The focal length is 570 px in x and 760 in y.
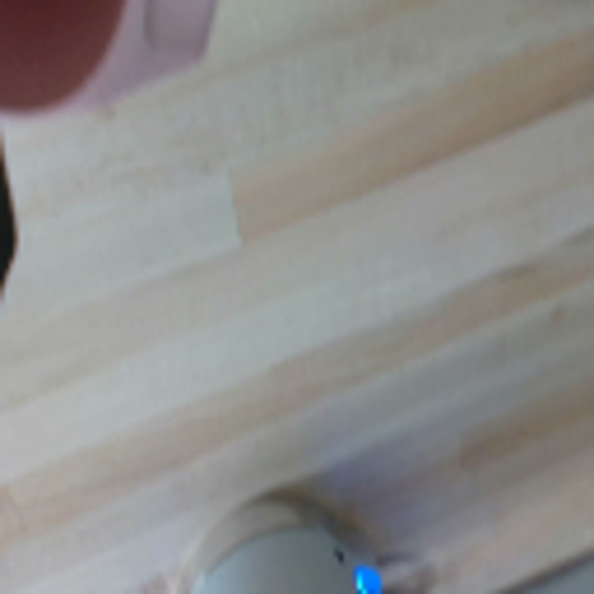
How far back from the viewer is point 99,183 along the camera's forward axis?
29.7cm

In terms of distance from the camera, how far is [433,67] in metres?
0.320

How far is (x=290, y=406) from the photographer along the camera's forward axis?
393 millimetres

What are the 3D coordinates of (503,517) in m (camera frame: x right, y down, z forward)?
(0.181, 0.147, 0.510)

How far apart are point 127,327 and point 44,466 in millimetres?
92

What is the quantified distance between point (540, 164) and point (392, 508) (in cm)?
22.8

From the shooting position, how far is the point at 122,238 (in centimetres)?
31.3

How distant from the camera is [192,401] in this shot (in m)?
0.370

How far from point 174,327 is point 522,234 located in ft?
0.761

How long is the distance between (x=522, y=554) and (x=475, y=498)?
95 mm

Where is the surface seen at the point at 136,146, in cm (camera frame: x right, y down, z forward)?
(-8.2, -5.7, 29.4)

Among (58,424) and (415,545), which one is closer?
(58,424)

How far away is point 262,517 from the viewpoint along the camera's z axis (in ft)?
1.349

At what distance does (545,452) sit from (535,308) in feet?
0.400

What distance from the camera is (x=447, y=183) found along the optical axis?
13.90 inches

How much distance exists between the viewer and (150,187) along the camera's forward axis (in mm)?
305

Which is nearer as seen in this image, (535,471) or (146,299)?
(146,299)

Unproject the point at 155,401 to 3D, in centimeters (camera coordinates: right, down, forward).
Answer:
(-9.0, 5.0, 36.2)

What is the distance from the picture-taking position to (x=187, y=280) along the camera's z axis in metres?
0.333

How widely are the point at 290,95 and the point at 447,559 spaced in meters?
0.357

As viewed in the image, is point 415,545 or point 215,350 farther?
point 415,545
